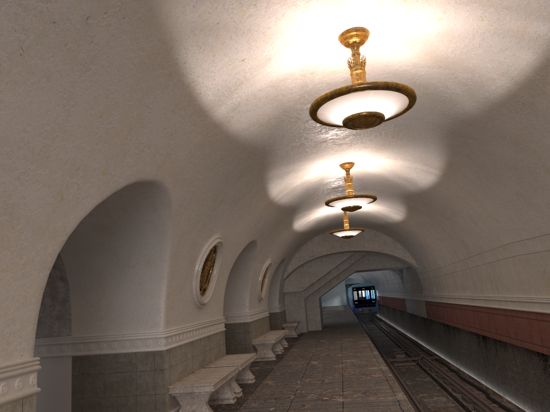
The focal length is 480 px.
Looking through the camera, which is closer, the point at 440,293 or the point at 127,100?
the point at 127,100

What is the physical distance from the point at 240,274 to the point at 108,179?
26.9 ft

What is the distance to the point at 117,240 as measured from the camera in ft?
20.3

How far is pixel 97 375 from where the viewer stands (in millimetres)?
6268

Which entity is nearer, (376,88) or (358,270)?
(376,88)

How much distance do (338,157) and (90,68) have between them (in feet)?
19.9

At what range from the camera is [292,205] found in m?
11.3

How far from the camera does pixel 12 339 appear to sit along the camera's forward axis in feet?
11.1

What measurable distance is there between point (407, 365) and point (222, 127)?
13.9m

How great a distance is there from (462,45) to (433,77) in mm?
779

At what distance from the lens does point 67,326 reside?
6.44 meters

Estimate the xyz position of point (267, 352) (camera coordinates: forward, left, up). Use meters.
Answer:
(11.98, 0.18, -3.69)

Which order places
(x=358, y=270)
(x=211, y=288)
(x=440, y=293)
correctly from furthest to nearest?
(x=358, y=270) → (x=440, y=293) → (x=211, y=288)

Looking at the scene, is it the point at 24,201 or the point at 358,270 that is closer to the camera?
the point at 24,201

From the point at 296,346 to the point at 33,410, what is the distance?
459 inches

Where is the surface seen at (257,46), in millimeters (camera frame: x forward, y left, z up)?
(4401, 161, 1476)

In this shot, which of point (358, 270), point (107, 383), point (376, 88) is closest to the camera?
point (376, 88)

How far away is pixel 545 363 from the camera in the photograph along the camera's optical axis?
814 centimetres

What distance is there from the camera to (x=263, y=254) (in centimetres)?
1277

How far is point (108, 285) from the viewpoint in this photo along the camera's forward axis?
21.1 ft

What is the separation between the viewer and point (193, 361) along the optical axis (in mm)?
7339

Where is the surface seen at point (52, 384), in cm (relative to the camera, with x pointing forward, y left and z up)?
(633, 295, -238)

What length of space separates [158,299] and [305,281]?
44.3 feet
